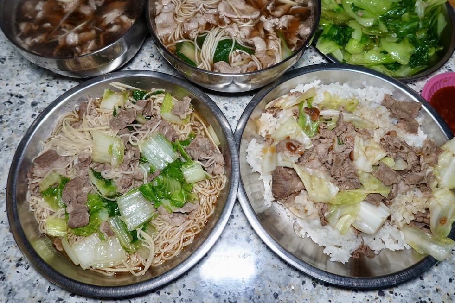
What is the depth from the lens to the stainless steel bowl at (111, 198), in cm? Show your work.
Opposite edges: (6, 185), (238, 185)
Physical span across the line of sight ≈ 23.1 cm
Span in the image = 238 − 6 = 232 px
Focal length ≈ 370 px
Depth = focal length × physical span / span in the image = 370 × 23.1 / 232 = 36.8 cm
